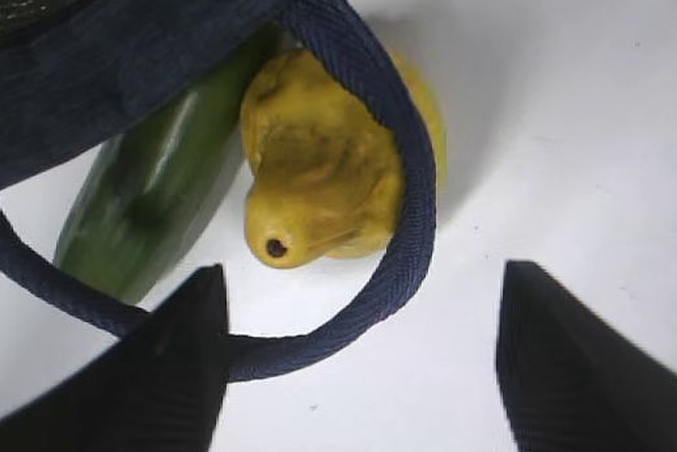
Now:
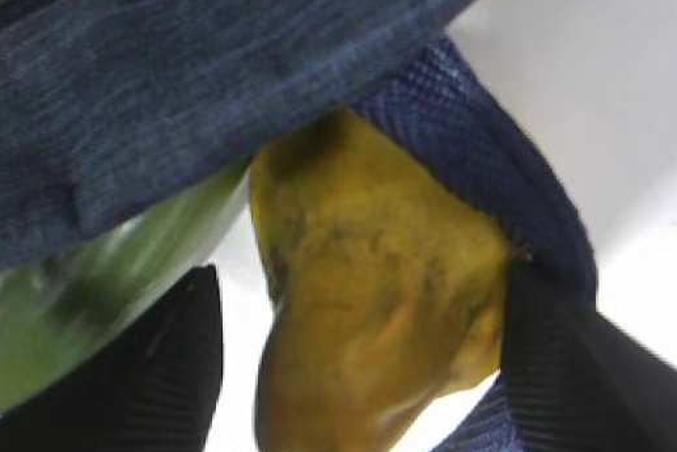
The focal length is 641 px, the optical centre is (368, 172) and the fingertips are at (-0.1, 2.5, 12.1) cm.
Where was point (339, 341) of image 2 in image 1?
[290, 176]
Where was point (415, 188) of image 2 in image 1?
[337, 99]
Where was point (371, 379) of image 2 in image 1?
[309, 194]
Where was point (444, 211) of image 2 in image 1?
[354, 112]
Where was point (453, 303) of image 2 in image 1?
[363, 163]
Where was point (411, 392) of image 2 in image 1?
[336, 206]
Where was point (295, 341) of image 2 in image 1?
[265, 178]
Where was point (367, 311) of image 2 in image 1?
[307, 163]
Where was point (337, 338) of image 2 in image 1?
[289, 175]
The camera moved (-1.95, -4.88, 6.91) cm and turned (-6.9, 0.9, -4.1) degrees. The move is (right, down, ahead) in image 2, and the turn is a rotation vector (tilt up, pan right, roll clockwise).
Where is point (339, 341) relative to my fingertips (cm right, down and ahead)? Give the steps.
Same point in image 1: (290, 176)
Lens distortion: small
Without the rotation = (290, 176) rotated by (6.9, -0.9, 4.1) degrees = (282, 92)
Parallax in y = 92 - 341 = -249 px
Pixels from centre = 92 - 172 = -80 px
Depth = (focal length * move down - pixels from centre * move ahead) / parallax = (641 * (-4.88) - (-80) * 6.91) / (-249) = (-3128.08 - (-552.8)) / (-249) = -2575.28 / (-249) = 10.3 cm
Right of the camera = (x - centre x) * depth / focal length = (339 - 368) * 10.3 / 641 = -0.5 cm
Down from the camera = (y - centre y) * depth / focal length = (341 - 172) * 10.3 / 641 = 2.7 cm
From the fingertips = (right, down, depth) - fingertips = (-0.5, 2.7, 10.3) - (-0.1, 2.5, 12.1) = (-0.4, 0.2, -1.8) cm
Between the fingers? yes
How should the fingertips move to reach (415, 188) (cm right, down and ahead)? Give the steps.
Same point in image 1: (337, 99)
Lens distortion: small
Without the rotation = (337, 99) rotated by (6.9, -0.9, 4.1) degrees = (334, 17)
Parallax in y = 17 - 188 = -171 px
Pixels from centre = 17 - 172 = -155 px
Depth = (focal length * move down - pixels from centre * move ahead) / parallax = (641 * (-4.88) - (-155) * 6.91) / (-171) = (-3128.08 - (-1071.05)) / (-171) = -2057.03 / (-171) = 12.0 cm
Right of the camera = (x - centre x) * depth / focal length = (415 - 368) * 12.0 / 641 = 0.9 cm
Down from the camera = (y - centre y) * depth / focal length = (188 - 172) * 12.0 / 641 = 0.3 cm
From the fingertips = (right, down, depth) - fingertips = (0.9, 0.3, 12.0) - (-0.1, 2.5, 12.1) = (1.0, -2.2, -0.1) cm
Between the fingers? no
